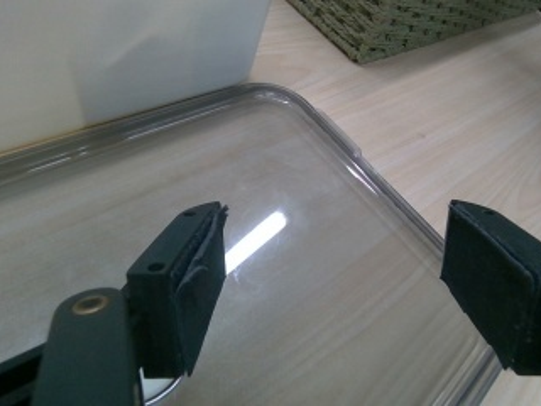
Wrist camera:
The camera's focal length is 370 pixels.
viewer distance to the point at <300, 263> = 6.9in.
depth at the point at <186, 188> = 7.3in.
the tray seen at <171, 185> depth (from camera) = 7.2in.
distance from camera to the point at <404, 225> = 7.9in.
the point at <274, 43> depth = 10.8in.
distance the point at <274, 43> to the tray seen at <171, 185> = 6.0in.
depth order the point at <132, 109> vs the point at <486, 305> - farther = The point at <132, 109>.
